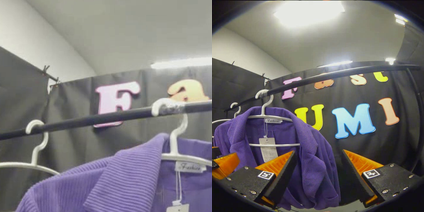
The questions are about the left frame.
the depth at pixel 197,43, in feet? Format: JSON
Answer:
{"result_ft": 8.4}
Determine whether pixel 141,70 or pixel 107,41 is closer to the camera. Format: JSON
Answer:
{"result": "pixel 141,70"}
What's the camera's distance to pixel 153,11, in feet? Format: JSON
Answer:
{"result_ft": 7.2}
